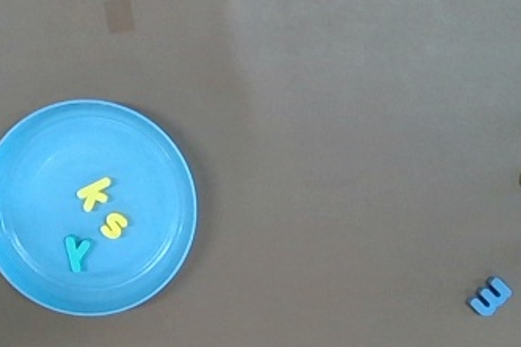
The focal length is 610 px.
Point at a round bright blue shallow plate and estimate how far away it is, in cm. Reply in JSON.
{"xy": [72, 145], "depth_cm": 56.2}
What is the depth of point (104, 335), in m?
0.588
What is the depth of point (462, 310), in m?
0.586
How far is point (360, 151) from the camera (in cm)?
57.0
